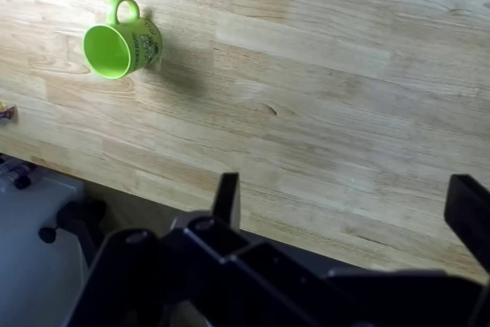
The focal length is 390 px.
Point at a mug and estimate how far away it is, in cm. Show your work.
Pixel: (144, 45)
Edges: (91, 68), (149, 19)
Size in the image = sqrt((149 - 91)**2 + (68 - 19)**2) = 76 px
True size ~ 12.4 cm
Distance = focal length * true size / size in the image = 390 * 12.4 / 76 = 63.6 cm
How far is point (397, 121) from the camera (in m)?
0.614
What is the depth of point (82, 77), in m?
0.750
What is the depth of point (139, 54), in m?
0.609
